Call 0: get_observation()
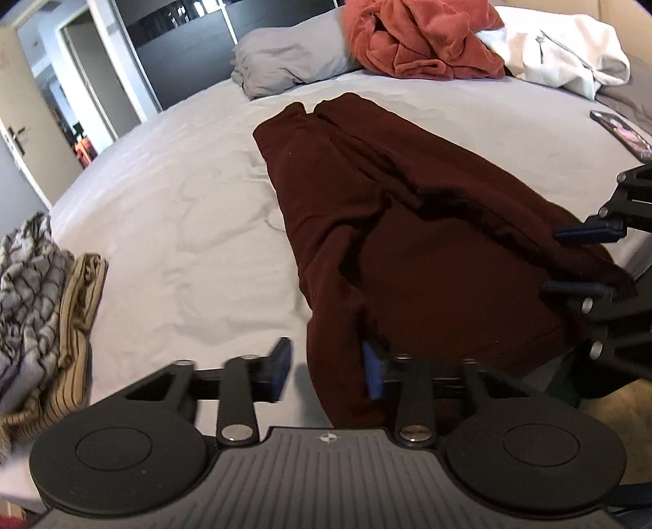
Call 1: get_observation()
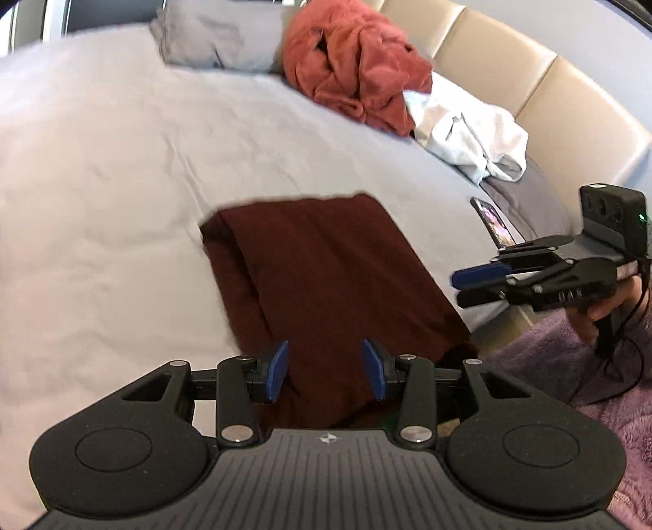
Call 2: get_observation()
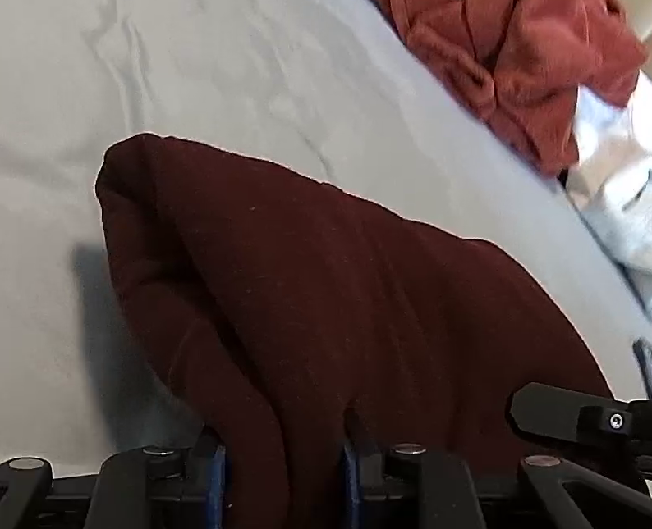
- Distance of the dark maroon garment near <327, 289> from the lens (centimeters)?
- About 15.6 centimetres
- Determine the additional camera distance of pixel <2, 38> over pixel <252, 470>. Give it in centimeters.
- About 13.1 centimetres
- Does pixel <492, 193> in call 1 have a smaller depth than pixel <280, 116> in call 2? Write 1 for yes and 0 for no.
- 0
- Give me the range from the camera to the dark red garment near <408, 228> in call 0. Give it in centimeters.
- About 22.5 centimetres
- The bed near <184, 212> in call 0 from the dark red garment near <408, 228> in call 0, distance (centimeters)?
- About 27.7 centimetres
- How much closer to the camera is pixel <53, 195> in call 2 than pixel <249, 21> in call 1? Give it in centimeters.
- 40.2 centimetres
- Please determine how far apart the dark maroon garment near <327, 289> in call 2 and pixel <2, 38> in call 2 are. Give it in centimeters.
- About 21.3 centimetres
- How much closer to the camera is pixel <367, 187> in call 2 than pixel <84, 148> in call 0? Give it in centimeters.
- 223.1 centimetres
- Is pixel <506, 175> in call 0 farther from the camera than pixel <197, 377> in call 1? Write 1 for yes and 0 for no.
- 1
